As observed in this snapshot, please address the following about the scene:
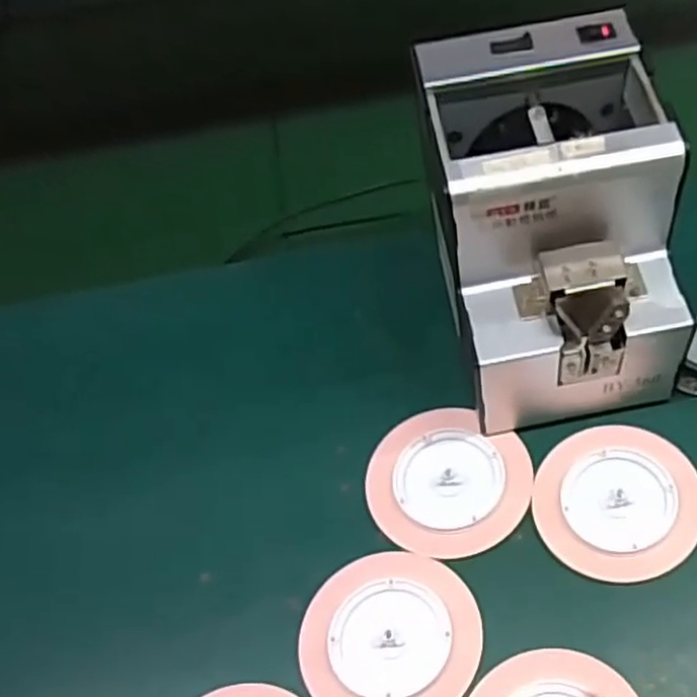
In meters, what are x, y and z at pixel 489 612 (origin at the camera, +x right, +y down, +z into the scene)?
(0.081, 0.151, 0.381)

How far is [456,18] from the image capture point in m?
0.988

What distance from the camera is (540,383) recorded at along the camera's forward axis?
445 millimetres

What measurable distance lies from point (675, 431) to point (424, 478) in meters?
0.160

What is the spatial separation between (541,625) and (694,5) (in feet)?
2.975

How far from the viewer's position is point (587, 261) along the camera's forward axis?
0.385 m

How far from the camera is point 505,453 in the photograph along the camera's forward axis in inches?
17.16

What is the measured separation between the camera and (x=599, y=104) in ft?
1.446

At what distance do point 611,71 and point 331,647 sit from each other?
36.3cm

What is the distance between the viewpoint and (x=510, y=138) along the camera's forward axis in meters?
0.455

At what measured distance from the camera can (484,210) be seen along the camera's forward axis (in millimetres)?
384

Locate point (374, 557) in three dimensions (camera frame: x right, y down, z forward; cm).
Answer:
(1.7, 12.6, 41.7)

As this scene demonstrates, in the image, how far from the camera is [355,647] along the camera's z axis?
38.4 cm

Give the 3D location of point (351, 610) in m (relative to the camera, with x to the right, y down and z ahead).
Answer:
(0.003, 0.151, 0.397)

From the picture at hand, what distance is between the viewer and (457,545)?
0.409 meters

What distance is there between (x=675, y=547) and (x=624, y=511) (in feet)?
0.119
